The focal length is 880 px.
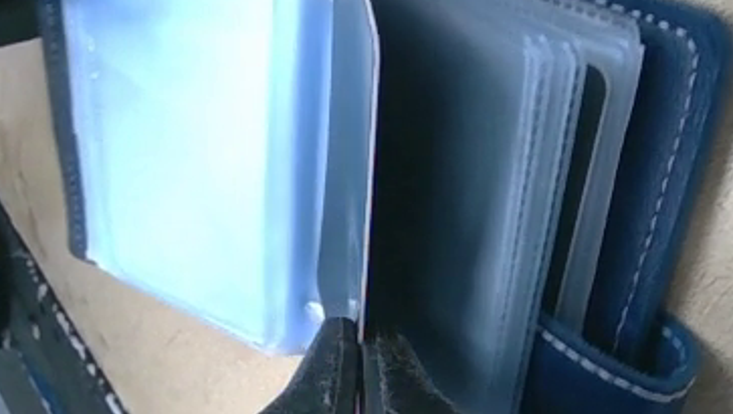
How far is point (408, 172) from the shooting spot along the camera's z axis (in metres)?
0.15

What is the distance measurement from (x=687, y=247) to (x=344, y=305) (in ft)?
0.23

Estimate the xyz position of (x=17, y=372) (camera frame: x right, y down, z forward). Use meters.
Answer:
(-0.176, 0.083, 0.438)

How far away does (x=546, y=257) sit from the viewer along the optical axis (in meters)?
0.13

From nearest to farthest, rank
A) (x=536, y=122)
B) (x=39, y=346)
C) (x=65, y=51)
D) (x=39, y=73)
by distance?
(x=536, y=122), (x=65, y=51), (x=39, y=73), (x=39, y=346)

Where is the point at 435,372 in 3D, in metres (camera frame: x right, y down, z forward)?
(0.012, 0.028, 0.150)

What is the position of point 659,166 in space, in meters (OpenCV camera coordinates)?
(0.039, -0.005, 0.118)

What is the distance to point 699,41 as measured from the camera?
0.360 feet

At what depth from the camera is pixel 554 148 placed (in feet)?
0.40

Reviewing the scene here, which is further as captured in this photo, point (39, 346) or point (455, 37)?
point (39, 346)

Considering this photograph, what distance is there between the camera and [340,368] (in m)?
0.11

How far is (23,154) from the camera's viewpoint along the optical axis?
14.62 inches

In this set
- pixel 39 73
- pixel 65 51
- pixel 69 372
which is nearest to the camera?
pixel 65 51

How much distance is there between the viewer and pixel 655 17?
4.51 inches

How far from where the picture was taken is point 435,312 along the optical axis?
147mm

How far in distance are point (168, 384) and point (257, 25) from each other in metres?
0.17

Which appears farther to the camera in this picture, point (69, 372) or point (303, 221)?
point (69, 372)

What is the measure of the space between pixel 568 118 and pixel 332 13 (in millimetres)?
56

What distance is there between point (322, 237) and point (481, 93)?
61 millimetres

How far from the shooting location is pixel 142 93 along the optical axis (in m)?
0.19

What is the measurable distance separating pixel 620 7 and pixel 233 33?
0.08 m

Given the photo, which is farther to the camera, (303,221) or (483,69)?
(303,221)
